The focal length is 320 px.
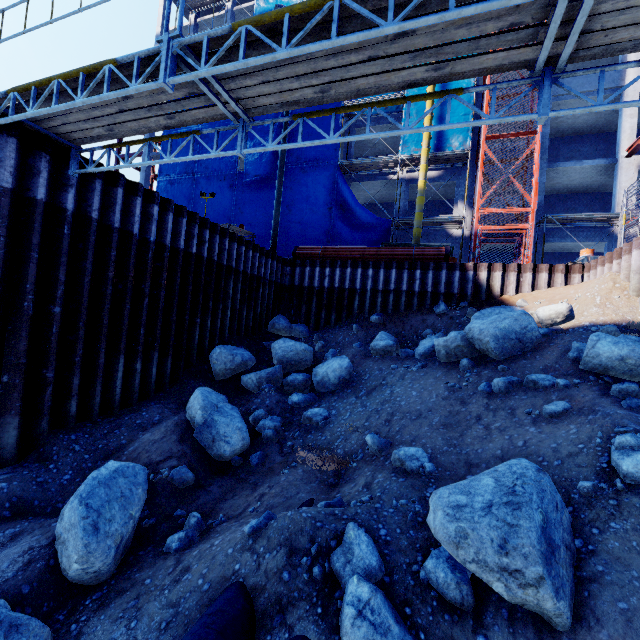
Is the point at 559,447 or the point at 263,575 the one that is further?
the point at 559,447

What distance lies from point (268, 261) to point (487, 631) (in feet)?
42.0

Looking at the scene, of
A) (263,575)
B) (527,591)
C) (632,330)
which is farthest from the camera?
(632,330)

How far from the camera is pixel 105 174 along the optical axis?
7211mm

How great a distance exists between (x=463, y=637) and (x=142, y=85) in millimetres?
6589

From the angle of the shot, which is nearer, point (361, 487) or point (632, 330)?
point (361, 487)

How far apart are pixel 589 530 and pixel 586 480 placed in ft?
2.10

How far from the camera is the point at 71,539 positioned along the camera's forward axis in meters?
4.04

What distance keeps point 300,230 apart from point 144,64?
1830cm

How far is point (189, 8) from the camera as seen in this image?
93.6 ft

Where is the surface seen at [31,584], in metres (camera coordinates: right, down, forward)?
(-3.56, 3.26, 3.94)

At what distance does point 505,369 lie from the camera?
7133 millimetres

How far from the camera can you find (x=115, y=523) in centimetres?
440

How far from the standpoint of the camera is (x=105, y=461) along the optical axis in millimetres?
6391

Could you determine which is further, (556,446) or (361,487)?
(361,487)

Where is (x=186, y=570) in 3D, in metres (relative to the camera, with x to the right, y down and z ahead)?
(-1.70, 3.18, 4.07)

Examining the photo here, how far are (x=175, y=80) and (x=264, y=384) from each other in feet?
24.8

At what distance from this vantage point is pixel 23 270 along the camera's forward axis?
5.88m

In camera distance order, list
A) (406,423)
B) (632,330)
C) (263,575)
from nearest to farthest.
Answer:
(263,575)
(406,423)
(632,330)

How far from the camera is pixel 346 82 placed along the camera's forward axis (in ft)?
13.2

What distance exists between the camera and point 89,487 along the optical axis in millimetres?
4445

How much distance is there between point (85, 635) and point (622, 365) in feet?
28.4

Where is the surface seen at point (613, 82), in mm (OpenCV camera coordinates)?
(16409, -13278, 17891)
